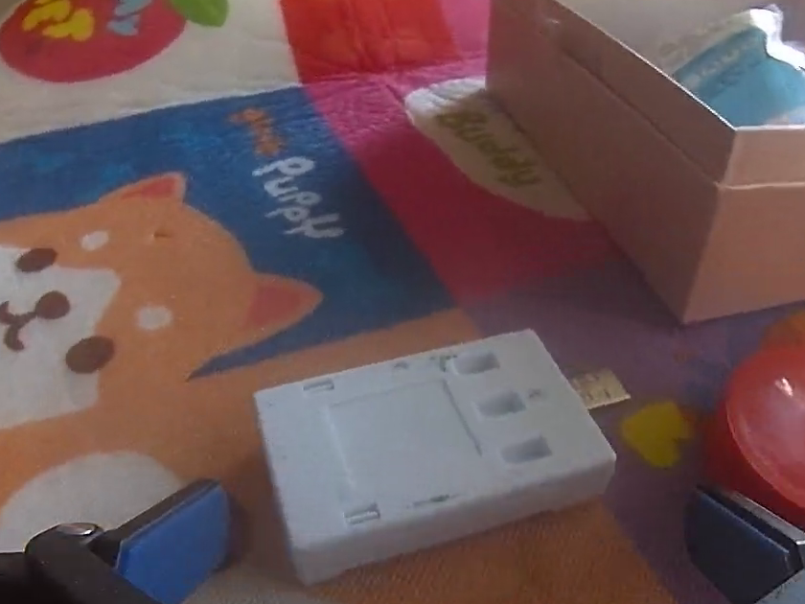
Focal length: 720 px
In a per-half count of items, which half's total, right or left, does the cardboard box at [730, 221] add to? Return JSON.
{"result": "right"}
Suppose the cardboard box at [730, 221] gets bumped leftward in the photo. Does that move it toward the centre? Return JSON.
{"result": "yes"}
